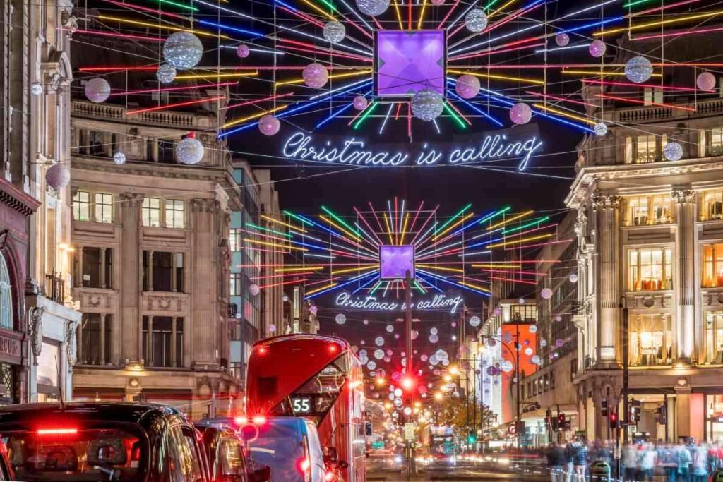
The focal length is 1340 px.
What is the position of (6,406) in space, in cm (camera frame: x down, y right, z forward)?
(132, -282, 1064)

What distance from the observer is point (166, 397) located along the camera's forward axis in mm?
71812

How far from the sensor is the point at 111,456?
32.5ft

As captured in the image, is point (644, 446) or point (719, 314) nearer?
point (644, 446)

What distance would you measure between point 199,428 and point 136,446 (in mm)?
5231

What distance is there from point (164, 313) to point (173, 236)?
4.26 m

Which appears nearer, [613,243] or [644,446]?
[644,446]

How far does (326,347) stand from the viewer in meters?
28.8

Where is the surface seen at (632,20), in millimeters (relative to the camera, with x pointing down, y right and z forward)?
(-10410, 12829, 63250)

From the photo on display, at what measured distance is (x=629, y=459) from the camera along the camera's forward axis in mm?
39531

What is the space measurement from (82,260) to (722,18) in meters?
37.0

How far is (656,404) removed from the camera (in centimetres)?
7794

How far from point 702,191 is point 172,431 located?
6825 centimetres

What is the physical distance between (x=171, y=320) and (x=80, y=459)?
63.8 metres

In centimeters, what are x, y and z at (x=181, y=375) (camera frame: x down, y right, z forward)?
(727, -973, 7219)

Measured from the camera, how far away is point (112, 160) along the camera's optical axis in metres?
70.1

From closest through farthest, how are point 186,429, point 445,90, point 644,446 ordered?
1. point 186,429
2. point 445,90
3. point 644,446

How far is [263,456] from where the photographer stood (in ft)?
62.0

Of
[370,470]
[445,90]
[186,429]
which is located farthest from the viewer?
[370,470]

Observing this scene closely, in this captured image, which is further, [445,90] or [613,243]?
[613,243]

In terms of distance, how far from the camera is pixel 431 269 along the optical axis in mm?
73375

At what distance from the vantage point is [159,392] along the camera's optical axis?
2827 inches

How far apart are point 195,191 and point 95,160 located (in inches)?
257
